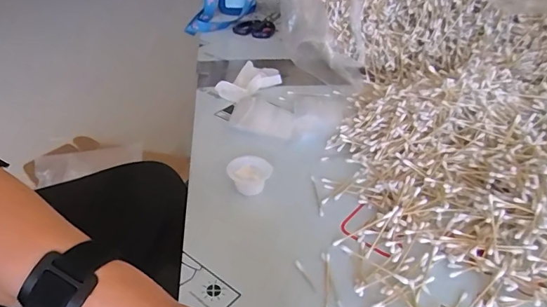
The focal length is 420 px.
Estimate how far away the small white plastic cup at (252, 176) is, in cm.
52.7
